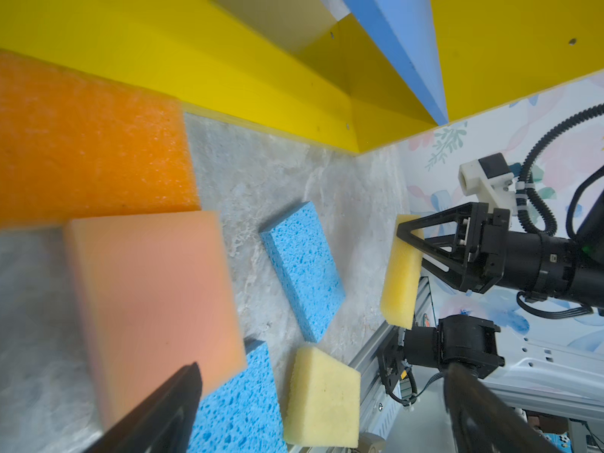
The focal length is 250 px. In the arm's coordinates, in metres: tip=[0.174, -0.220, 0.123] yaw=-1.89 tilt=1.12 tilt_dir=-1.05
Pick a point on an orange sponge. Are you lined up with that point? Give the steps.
Orange sponge: pixel (77, 142)
Where the gripper would land, going straight down: (194, 356)
Offset right in the picture ≈ -0.065 m
Offset up in the picture ≈ 0.094 m
Picture right, in the arm's axes = (cos(yaw), sin(yaw)) = (cos(-1.89), sin(-1.89)) = (-0.314, -0.949)
Picture up, in the arm's axes = (-sin(yaw), cos(yaw)) = (0.949, -0.314)
Move = offset right · picture right + offset up · picture up = -0.065 · (-0.314, -0.949) + 0.094 · (0.949, -0.314) = (0.110, 0.032) m
Target = tip + move = (0.174, -0.220) + (0.110, 0.032) = (0.284, -0.188) m
Length of the move = √(0.110² + 0.032²) = 0.115 m
Lined up (within 0.02 m)? 0.115 ≥ 0.02, so no
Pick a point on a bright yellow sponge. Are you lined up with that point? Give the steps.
Bright yellow sponge: pixel (404, 263)
Where the gripper would land, going straight down: (194, 356)
Offset right in the picture ≈ 0.200 m
Offset up in the picture ≈ 0.068 m
Picture right, in the arm's axes = (cos(yaw), sin(yaw)) = (cos(-1.89), sin(-1.89)) = (-0.314, -0.949)
Picture up, in the arm's axes = (-sin(yaw), cos(yaw)) = (0.949, -0.314)
Move = offset right · picture right + offset up · picture up = 0.200 · (-0.314, -0.949) + 0.068 · (0.949, -0.314) = (0.002, -0.211) m
Target = tip + move = (0.174, -0.220) + (0.002, -0.211) = (0.176, -0.431) m
Length of the move = √(0.002² + (-0.211)²) = 0.211 m
Lined up (within 0.02 m)? 0.211 ≥ 0.02, so no
